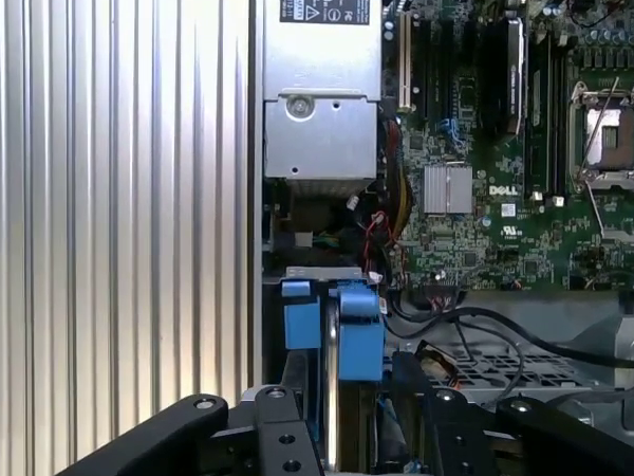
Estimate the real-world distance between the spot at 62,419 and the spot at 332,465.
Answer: about 32.3 centimeters
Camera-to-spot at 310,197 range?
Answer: about 35.3 centimeters
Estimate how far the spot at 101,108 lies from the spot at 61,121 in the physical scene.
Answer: about 3.9 centimeters
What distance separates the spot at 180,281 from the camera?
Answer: about 40.1 centimeters
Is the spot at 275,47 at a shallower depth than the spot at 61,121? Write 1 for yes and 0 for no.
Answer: 1
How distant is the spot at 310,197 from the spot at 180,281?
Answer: about 15.4 centimeters
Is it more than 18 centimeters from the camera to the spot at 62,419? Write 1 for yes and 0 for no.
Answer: 1
